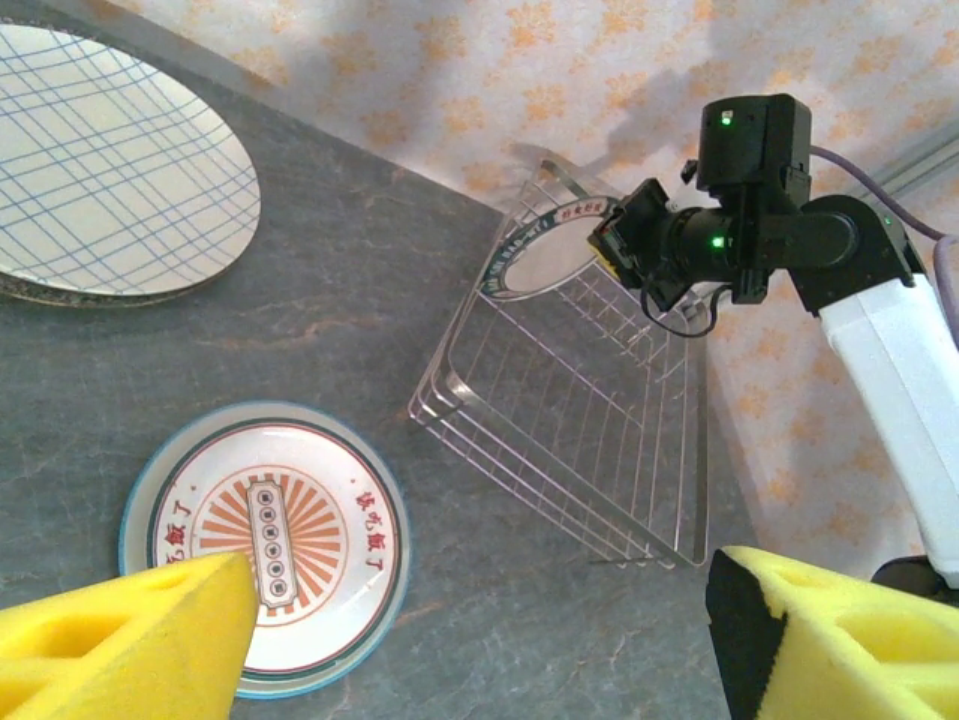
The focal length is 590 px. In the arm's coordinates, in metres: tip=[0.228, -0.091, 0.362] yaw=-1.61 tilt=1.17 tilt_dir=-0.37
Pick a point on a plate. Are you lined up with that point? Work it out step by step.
Plate: at (271, 480)
Going straight down, the gripper lands at: (102, 714)
Error right in the image ≈ 0.062 m
Error up in the image ≈ 0.152 m
Image right, in the arm's axes = (cos(yaw), sin(yaw)) = (cos(-1.61), sin(-1.61)) = (-0.039, -0.999)
Image up, in the arm's axes = (-sin(yaw), cos(yaw)) = (0.999, -0.039)
Move = error right · image right + error up · image up = 0.062 · (-0.039, -0.999) + 0.152 · (0.999, -0.039) = (0.149, -0.068) m
Target = tip + move = (0.228, -0.091) + (0.149, -0.068) = (0.377, -0.159) m
Distance to move = √(0.149² + (-0.068)²) = 0.164 m
Lined up (within 0.02 m)? 0.164 ≥ 0.02, so no
